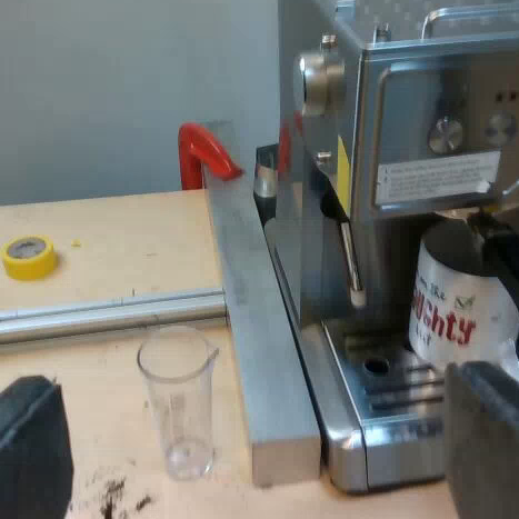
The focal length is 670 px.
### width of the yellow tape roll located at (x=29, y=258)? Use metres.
Close to 0.054 m.

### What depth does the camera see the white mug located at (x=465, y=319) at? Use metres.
Close to 0.485 m.

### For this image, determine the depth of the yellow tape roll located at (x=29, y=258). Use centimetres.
Somewhere near 72.4 cm.

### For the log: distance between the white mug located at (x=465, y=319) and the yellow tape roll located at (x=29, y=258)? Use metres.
Best guess: 0.457 m.

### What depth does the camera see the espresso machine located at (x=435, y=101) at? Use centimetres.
About 35.2 cm from the camera.

